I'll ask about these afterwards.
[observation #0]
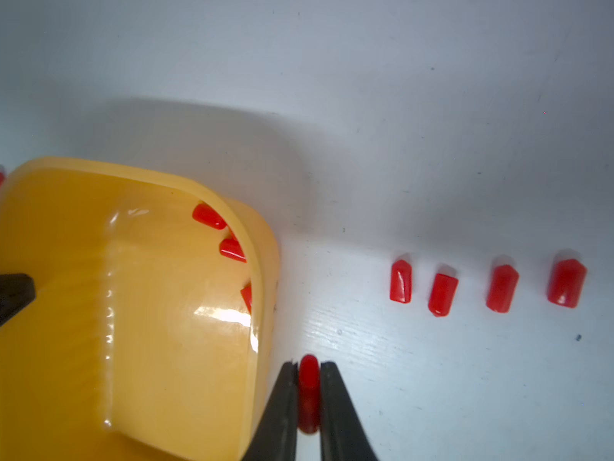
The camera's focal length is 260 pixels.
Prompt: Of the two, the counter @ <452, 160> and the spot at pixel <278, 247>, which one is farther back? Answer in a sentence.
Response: Of the counter @ <452, 160> and the spot at pixel <278, 247>, the one farther from the camera is the spot at pixel <278, 247>.

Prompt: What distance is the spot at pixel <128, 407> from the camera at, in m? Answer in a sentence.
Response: Seen from the camera, the spot at pixel <128, 407> lies at a depth of 0.215 m.

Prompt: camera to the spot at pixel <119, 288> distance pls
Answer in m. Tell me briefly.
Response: The depth of the spot at pixel <119, 288> is 0.202 m.

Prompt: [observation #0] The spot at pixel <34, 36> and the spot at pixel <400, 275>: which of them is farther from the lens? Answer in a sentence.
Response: As for the spot at pixel <34, 36> and the spot at pixel <400, 275>, the farther away is the spot at pixel <34, 36>.

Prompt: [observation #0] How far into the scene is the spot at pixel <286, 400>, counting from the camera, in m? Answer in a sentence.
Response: From the lens, the spot at pixel <286, 400> is about 0.074 m away.

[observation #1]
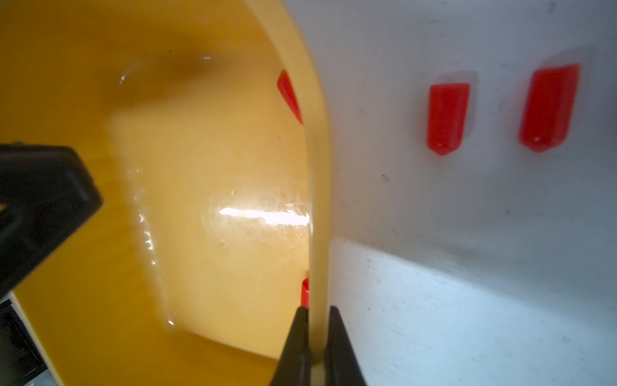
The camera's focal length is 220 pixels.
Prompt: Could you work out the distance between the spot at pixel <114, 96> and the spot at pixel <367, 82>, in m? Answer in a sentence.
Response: The real-world distance between the spot at pixel <114, 96> and the spot at pixel <367, 82> is approximately 0.151 m.

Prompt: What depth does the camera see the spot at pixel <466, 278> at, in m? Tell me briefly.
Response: The spot at pixel <466, 278> sits 0.103 m from the camera.

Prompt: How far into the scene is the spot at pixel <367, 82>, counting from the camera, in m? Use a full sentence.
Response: The camera's distance to the spot at pixel <367, 82> comes out to 0.095 m.

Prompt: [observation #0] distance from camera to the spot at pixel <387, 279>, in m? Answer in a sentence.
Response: The distance from the camera to the spot at pixel <387, 279> is 0.166 m.

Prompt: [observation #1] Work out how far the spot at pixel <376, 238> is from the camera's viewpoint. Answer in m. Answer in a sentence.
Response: The depth at the spot at pixel <376, 238> is 0.116 m.

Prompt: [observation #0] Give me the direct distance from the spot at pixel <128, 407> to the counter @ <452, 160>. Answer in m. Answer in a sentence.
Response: The Euclidean distance from the spot at pixel <128, 407> to the counter @ <452, 160> measures 0.303 m.

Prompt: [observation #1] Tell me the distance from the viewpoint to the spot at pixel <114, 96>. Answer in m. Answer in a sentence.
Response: The z-distance from the camera to the spot at pixel <114, 96> is 0.137 m.

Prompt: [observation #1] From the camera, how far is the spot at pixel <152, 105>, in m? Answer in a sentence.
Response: The spot at pixel <152, 105> is at a depth of 0.133 m.

